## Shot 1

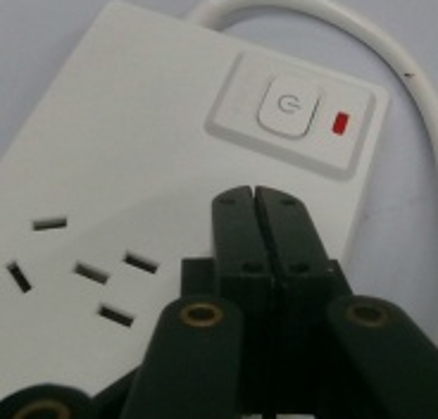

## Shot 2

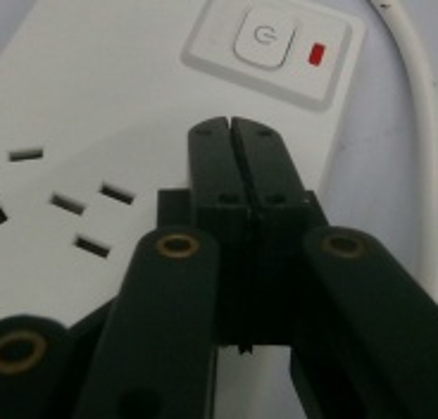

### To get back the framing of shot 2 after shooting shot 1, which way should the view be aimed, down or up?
down

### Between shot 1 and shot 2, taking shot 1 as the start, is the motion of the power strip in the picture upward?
yes

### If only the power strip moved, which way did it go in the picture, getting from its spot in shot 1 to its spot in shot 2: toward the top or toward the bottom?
toward the top

